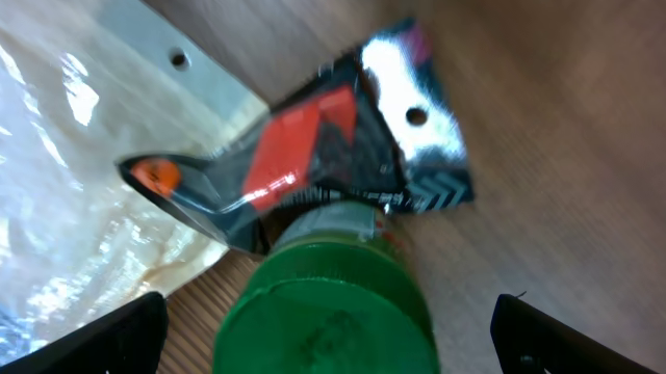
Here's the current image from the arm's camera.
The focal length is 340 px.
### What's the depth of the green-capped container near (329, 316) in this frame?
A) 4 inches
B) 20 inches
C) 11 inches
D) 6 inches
A)

